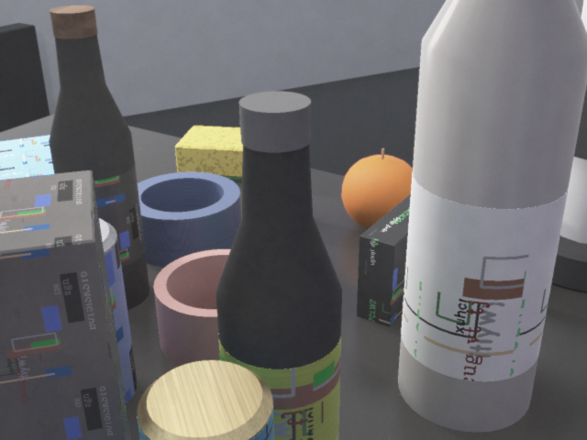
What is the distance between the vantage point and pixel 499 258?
1.288 feet

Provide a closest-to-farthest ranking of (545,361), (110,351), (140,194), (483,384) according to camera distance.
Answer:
(110,351) < (483,384) < (545,361) < (140,194)

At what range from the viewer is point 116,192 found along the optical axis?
1.742ft

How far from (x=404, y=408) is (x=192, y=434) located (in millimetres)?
238

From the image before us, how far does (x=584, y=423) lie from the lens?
45.4 centimetres

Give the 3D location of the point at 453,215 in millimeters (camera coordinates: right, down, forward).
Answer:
(87, -2, 391)

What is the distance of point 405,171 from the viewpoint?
2.180ft

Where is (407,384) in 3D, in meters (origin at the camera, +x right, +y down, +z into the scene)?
(0.074, 0.107, 0.467)

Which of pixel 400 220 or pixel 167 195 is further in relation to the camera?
pixel 167 195

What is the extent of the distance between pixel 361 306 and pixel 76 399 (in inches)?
11.92

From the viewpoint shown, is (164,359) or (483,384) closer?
(483,384)

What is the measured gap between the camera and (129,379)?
18.39 inches

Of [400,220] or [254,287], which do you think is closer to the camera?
[254,287]

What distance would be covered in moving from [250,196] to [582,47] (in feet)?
0.610

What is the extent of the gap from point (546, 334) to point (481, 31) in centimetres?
27.8

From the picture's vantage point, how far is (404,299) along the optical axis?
455 mm

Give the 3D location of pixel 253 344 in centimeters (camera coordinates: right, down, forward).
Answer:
(-1.8, 5.6, 32.1)

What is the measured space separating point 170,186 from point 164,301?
0.215 m

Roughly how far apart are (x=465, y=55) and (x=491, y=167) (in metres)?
0.059

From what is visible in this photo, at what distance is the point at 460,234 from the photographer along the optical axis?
393 mm

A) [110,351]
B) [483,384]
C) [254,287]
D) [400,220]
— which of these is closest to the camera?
[110,351]

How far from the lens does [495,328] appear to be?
0.413m

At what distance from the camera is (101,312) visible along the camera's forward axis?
0.274m
